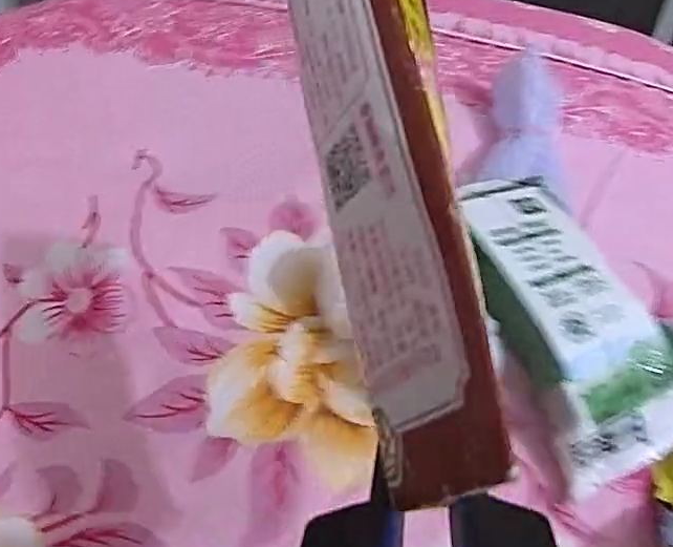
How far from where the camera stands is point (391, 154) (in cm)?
8.4

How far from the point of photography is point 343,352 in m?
0.28

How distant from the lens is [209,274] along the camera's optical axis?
1.001ft

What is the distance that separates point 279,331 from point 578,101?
34.0cm

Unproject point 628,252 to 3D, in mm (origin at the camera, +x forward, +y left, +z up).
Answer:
(358, -174, 14)

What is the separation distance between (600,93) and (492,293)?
0.31 m

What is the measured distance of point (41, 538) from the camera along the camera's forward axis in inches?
7.94

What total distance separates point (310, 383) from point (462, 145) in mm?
212

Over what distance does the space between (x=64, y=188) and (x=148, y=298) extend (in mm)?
97

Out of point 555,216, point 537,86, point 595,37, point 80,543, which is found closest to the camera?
point 80,543

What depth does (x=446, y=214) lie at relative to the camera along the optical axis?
79 millimetres

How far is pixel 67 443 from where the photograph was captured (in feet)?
0.76

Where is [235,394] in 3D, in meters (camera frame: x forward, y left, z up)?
(0.262, 0.043, -0.049)

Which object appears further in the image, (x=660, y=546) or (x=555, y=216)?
(x=555, y=216)

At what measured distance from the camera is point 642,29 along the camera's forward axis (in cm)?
122.8

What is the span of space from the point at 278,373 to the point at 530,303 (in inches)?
4.39

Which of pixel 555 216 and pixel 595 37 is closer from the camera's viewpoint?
pixel 555 216

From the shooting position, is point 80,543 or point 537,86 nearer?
point 80,543

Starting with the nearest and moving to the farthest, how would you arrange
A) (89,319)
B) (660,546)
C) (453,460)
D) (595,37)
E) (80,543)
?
1. (453,460)
2. (80,543)
3. (660,546)
4. (89,319)
5. (595,37)

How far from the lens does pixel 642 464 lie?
9.55 inches

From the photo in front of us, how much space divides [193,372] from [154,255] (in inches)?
2.79

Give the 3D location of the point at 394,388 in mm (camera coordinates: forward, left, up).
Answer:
(84, -8, -15)

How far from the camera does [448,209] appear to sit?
7.9 cm
